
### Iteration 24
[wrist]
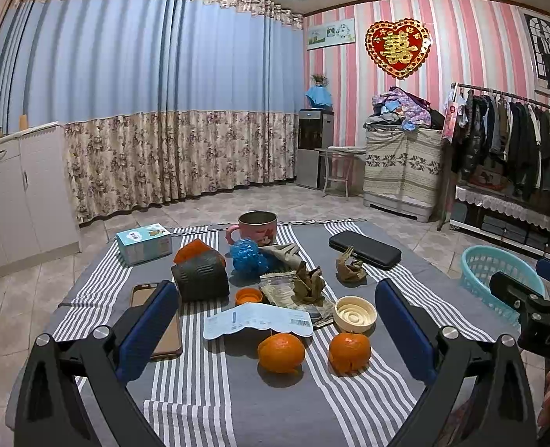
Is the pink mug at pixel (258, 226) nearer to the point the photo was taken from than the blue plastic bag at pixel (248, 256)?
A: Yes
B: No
B

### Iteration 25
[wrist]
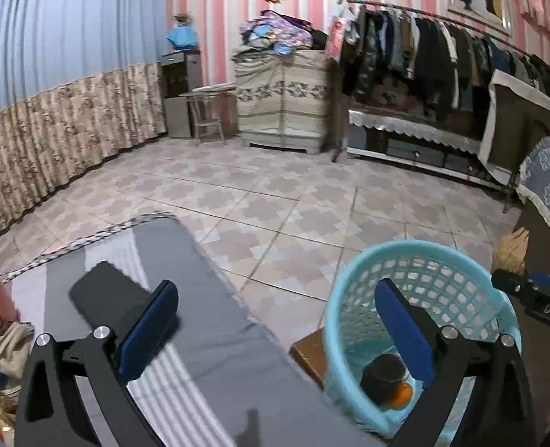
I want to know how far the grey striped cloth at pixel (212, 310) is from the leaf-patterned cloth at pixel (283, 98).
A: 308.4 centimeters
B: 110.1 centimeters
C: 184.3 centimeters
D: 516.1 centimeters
C
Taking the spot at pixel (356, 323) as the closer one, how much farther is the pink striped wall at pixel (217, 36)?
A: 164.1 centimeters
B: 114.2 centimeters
A
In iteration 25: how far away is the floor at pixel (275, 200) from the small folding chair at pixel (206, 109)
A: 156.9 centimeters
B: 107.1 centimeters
A
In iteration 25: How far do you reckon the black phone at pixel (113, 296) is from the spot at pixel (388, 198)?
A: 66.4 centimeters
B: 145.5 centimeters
B
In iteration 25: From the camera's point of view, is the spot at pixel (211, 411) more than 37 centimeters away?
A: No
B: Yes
A
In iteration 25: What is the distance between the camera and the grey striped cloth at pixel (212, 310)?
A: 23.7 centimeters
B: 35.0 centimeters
A
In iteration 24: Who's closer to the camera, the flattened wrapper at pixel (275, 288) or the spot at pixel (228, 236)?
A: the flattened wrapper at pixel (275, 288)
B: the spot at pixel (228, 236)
A
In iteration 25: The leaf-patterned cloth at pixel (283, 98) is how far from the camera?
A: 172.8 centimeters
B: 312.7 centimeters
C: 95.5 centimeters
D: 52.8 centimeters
A
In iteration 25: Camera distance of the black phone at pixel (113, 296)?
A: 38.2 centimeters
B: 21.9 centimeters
B
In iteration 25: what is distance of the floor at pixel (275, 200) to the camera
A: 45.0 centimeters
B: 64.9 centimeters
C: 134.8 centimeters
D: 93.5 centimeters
C
